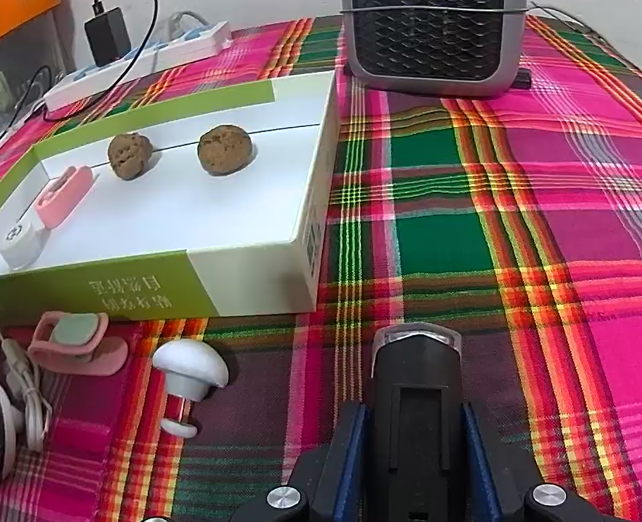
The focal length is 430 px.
Length of the straight line joining the black bike light near (416, 439) and the grey heater near (434, 15), in inches?
Answer:
It comes to 9 inches.
Length of the straight line joining the point at (159, 479) and the point at (625, 497), in inches?
Answer:
It comes to 6 inches.
Length of the straight line joining the point at (426, 266) and the point at (170, 319), in inches?
Answer:
It comes to 4 inches.
Length of the straight line joining the point at (66, 353) and the point at (594, 195), in inches?
Answer:
It comes to 10 inches.
In this picture, how far from the camera is the black bike light near (416, 439), in inches?
Answer:
Its depth is about 4 inches.
what depth is the point at (594, 195) at
[inches]
Answer:
7 inches.
